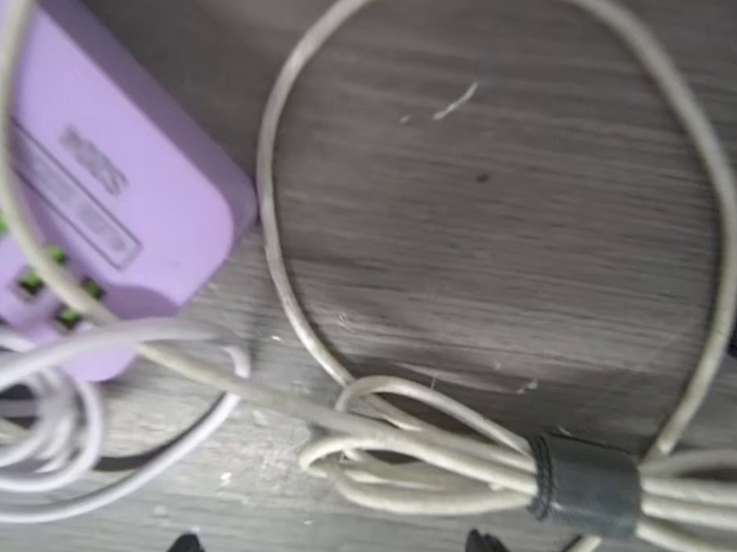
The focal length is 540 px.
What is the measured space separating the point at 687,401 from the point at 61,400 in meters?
0.158

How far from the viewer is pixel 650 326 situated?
0.143 meters

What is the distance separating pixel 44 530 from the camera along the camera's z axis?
0.153m

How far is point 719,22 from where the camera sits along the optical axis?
0.411 feet

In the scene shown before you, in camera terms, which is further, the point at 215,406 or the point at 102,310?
the point at 215,406

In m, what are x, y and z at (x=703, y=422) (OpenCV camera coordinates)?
(0.089, 0.036, 0.150)

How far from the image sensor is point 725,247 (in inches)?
5.38

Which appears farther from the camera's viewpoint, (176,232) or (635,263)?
(635,263)

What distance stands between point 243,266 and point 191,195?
36 millimetres

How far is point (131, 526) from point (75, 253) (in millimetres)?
88

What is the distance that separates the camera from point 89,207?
10.0 cm

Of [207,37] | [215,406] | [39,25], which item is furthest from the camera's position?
[215,406]

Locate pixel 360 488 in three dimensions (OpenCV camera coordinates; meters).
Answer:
(-0.003, 0.050, 0.139)

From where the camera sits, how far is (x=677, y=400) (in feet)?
0.487

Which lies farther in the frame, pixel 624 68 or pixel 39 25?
pixel 624 68

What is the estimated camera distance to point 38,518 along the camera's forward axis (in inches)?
5.59

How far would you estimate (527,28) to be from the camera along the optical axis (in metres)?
0.124

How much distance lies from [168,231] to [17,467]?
0.081 m

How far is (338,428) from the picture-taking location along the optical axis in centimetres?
12.7

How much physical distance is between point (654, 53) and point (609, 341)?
0.218 feet

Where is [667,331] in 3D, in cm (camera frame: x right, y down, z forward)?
(7.7, 1.3, 14.3)

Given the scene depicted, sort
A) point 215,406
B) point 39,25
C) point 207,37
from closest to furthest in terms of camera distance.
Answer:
point 39,25, point 207,37, point 215,406

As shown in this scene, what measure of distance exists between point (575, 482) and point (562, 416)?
0.077 ft
